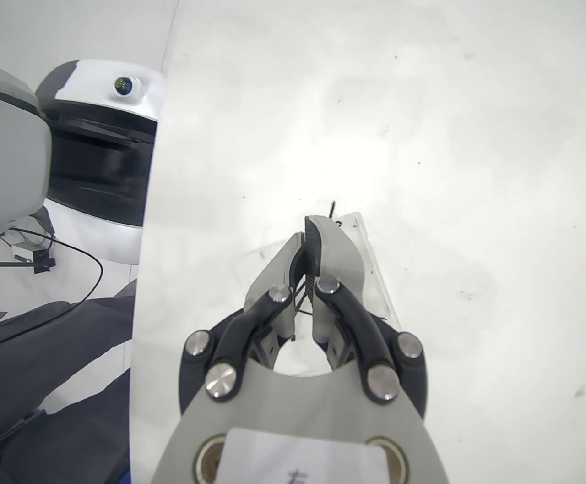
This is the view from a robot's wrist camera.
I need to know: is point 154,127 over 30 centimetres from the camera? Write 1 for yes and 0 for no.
1
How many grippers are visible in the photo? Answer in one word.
One
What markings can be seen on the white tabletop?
The white tabletop has a few small dark specks scattered across it.
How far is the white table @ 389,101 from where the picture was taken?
15.6 centimetres
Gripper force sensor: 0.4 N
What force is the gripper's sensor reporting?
0.4 N
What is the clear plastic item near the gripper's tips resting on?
The clear plastic item is resting on the white table.
